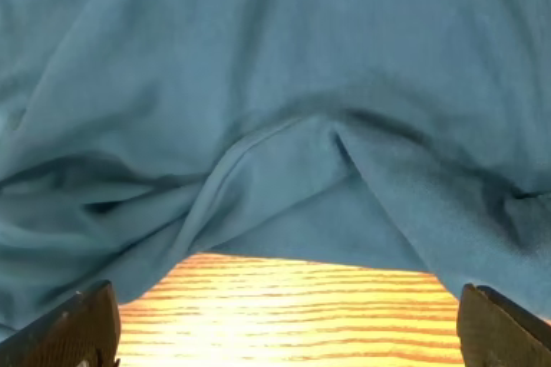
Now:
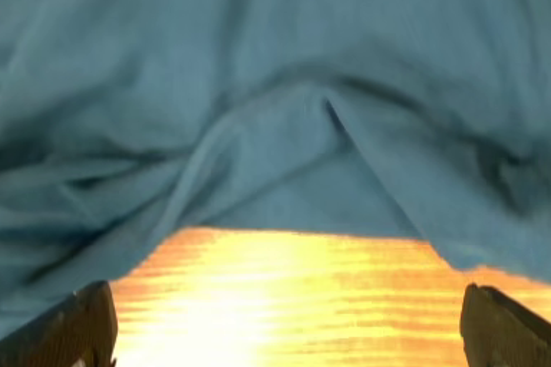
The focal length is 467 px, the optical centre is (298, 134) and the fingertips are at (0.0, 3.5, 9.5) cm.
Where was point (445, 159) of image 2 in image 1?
[451, 192]
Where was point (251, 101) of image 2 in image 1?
[263, 131]
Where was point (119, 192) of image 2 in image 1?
[134, 217]
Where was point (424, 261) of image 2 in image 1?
[430, 294]
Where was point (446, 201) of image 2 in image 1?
[451, 234]
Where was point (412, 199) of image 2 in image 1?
[417, 231]
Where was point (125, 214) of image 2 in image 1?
[140, 238]
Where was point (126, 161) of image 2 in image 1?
[142, 187]
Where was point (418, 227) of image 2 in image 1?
[424, 259]
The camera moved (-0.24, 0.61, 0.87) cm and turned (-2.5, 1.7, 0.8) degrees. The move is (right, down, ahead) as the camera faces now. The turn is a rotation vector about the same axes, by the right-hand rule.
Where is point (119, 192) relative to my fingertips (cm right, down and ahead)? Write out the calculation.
Same point in image 1: (134, 217)
Lens distortion: small
With the camera's turn undone = (134, 217) rotated by (2.5, -1.7, -0.8) degrees = (121, 199)
Parallax in y = 199 - 192 = 7 px, too small to triangulate
Depth ≈ 31.4 cm
Right of the camera = (x - centre x) * depth / focal length = (119 - 298) * 31.4 / 467 = -12.0 cm
Down from the camera = (y - centre y) * depth / focal length = (192 - 134) * 31.4 / 467 = 3.9 cm
Offset = (right, down, depth) - fingertips = (-12.0, 3.9, 31.4) - (0.0, 3.5, 9.5) = (-12.0, 0.4, 21.9) cm
Between the fingers? no
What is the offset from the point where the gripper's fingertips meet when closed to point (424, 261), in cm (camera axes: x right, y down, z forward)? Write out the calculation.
Same point in image 1: (430, 294)
Lens distortion: small
With the camera's turn undone = (430, 294) rotated by (2.5, -1.7, -0.8) degrees = (415, 269)
Parallax in x = 415 - 424 = -9 px, too small to triangulate
Depth ≈ 27.7 cm
Right of the camera = (x - centre x) * depth / focal length = (424 - 298) * 27.7 / 467 = 7.5 cm
Down from the camera = (y - centre y) * depth / focal length = (261 - 134) * 27.7 / 467 = 7.5 cm
Offset = (right, down, depth) - fingertips = (7.5, 7.5, 27.7) - (0.0, 3.5, 9.5) = (7.5, 4.0, 18.2) cm
Between the fingers? no
